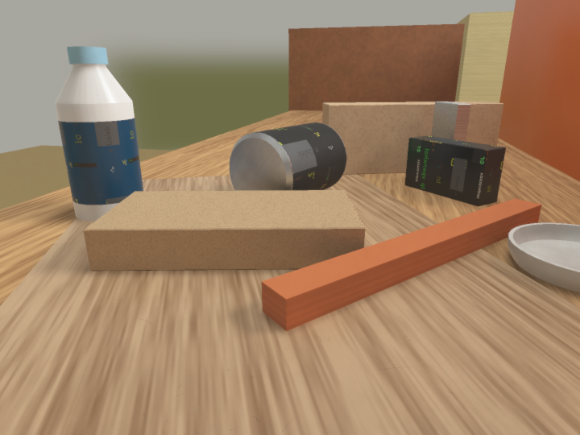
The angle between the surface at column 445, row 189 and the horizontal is 90 degrees.
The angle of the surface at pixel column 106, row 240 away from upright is 0 degrees.
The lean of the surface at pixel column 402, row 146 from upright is 0 degrees.
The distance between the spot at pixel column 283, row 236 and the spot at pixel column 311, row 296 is 2.4 inches.
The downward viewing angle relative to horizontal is 19 degrees.
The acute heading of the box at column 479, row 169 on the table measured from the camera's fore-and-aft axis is 31 degrees.
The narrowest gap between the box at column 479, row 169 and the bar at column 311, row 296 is 1.5 inches.
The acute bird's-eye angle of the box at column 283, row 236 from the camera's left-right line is 1 degree.
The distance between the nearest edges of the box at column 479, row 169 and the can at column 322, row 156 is 3.2 inches.
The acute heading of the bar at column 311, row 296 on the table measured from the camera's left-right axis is 36 degrees.
